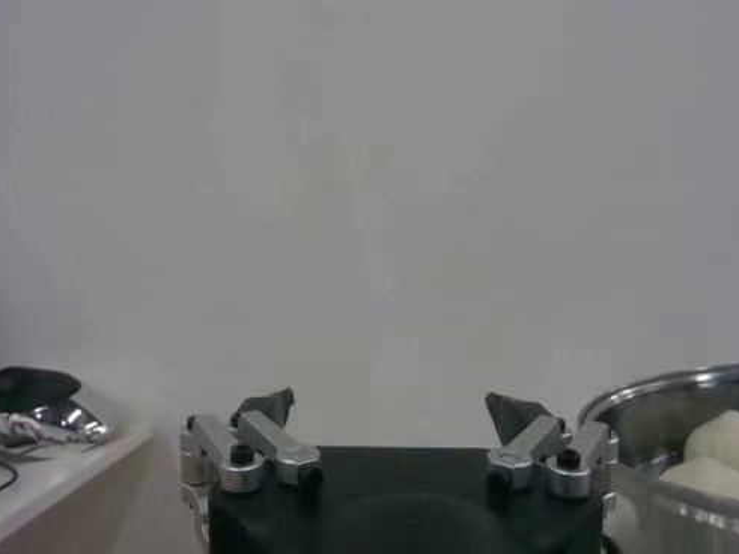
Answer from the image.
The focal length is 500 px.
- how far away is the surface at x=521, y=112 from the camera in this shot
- The camera is 651 mm from the surface at x=521, y=112.
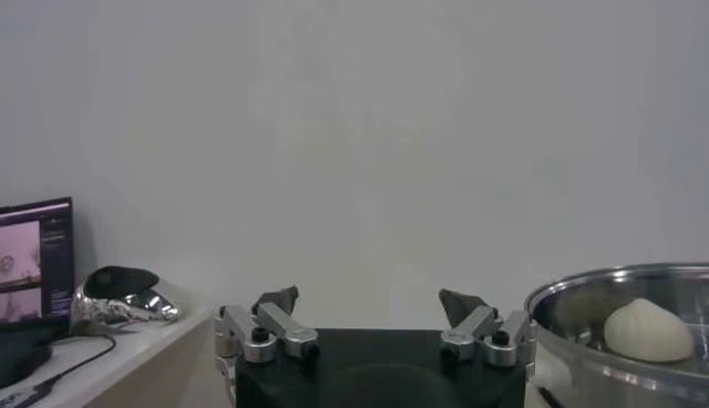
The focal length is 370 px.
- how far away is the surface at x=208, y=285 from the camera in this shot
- The camera is 710 mm from the surface at x=208, y=285.
